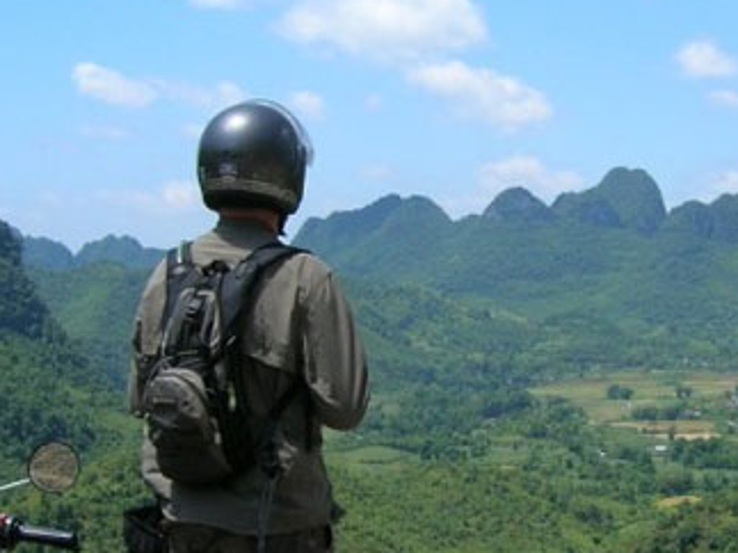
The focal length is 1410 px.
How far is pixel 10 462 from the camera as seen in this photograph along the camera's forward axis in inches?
1610

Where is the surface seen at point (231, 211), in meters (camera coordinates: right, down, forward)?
(-0.32, -0.15, 3.42)

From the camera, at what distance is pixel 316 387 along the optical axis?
3079mm

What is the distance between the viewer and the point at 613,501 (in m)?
50.7

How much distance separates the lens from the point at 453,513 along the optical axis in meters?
42.0

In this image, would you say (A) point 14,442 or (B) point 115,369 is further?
(B) point 115,369

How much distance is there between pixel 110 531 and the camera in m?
28.5

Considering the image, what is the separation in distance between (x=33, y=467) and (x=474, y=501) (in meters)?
40.6

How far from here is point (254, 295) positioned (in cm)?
309

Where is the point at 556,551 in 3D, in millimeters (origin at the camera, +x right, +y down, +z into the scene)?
(5569, 8223, 41572)

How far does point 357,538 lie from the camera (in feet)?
121

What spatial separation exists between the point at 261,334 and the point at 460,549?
37.2 m

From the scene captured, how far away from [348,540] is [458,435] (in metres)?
35.9

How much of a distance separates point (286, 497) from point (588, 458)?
61.4 metres

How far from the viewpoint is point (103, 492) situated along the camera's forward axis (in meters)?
29.7

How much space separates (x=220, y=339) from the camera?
121 inches

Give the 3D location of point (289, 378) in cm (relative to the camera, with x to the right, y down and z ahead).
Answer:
(-17, 22, 313)

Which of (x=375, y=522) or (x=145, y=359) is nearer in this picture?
(x=145, y=359)

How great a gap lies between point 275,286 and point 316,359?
7.2 inches

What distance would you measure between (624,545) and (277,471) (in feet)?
82.4

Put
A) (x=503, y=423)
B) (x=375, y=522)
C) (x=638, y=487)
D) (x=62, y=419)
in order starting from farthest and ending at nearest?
(x=503, y=423) → (x=638, y=487) → (x=62, y=419) → (x=375, y=522)

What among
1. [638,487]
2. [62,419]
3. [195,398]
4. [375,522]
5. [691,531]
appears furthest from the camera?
[638,487]

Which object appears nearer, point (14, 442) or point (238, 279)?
point (238, 279)
